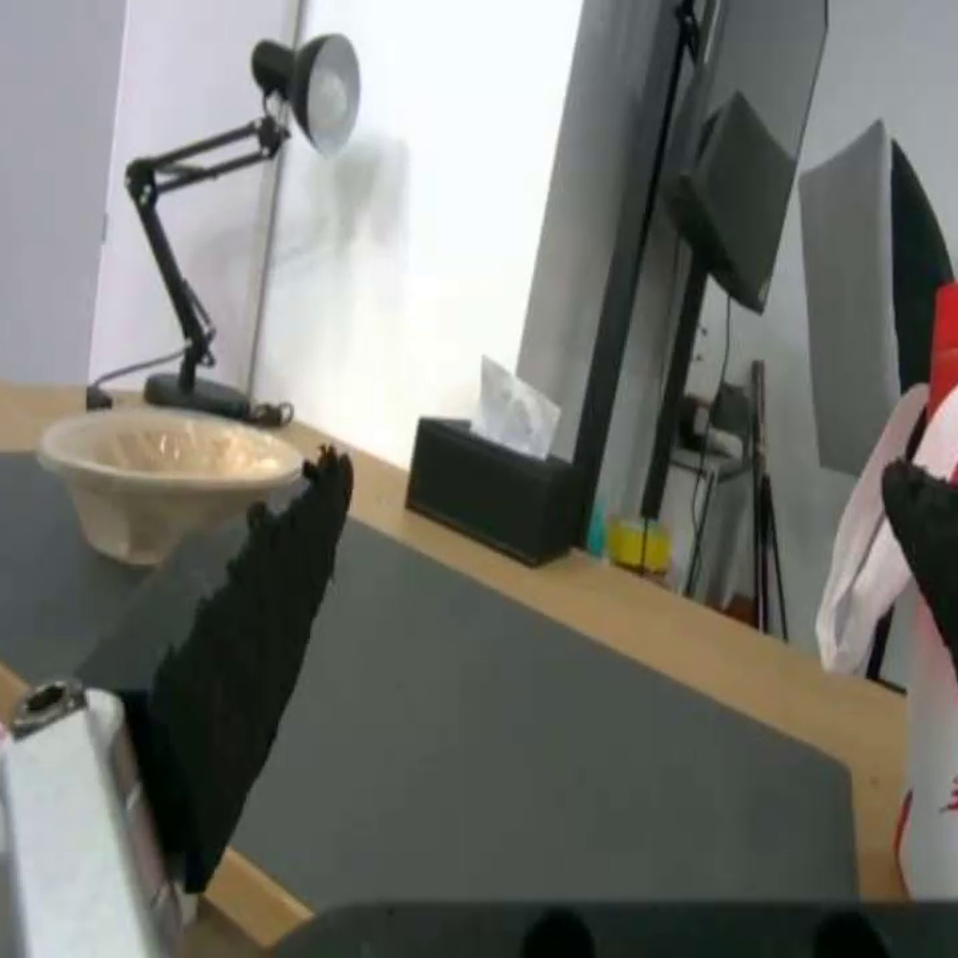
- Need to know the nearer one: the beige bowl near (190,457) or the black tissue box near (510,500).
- The beige bowl sits closer.
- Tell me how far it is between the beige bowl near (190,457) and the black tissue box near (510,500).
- It comes to 351 mm.
